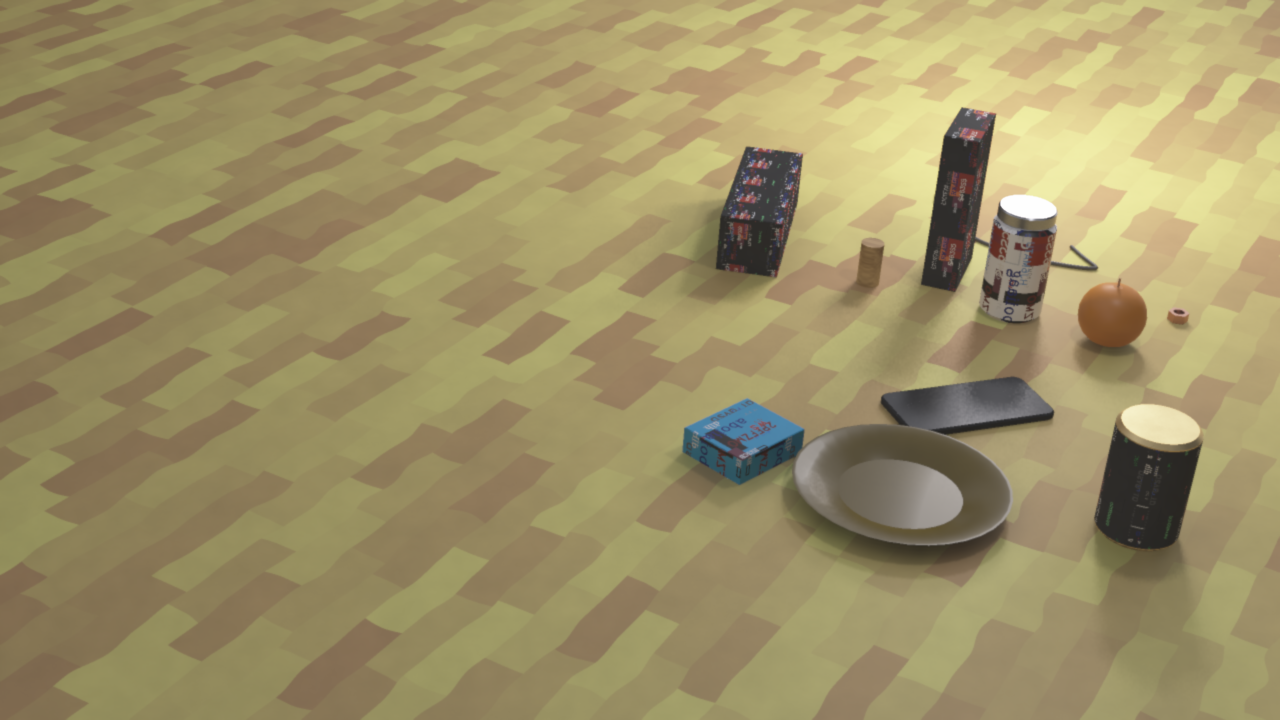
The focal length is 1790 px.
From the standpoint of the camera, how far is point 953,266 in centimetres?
197.0

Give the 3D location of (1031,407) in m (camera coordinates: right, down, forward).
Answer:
(0.383, 0.047, 1.753)

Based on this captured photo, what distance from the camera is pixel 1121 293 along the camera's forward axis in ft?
6.103

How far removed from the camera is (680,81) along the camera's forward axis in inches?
98.92

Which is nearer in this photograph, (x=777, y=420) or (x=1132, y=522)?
(x=1132, y=522)

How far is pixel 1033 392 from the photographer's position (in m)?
1.780

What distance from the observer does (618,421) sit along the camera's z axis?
5.573ft

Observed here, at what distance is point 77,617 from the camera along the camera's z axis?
1.392 metres

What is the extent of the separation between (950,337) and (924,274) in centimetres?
12.1

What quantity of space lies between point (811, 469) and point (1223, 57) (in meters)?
1.462

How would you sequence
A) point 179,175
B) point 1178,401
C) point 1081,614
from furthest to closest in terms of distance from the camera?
point 179,175 > point 1178,401 > point 1081,614

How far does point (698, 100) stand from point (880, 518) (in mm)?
1016

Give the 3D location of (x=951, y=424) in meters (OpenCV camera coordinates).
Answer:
(0.298, 0.062, 1.715)

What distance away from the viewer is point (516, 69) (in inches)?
99.00

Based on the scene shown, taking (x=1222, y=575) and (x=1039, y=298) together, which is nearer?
(x=1222, y=575)

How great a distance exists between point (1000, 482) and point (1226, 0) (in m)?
1.701

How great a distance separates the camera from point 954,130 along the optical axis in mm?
1921

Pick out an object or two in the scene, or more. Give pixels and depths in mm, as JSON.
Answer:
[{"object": "plate", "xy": [902, 484], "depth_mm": 1625}]
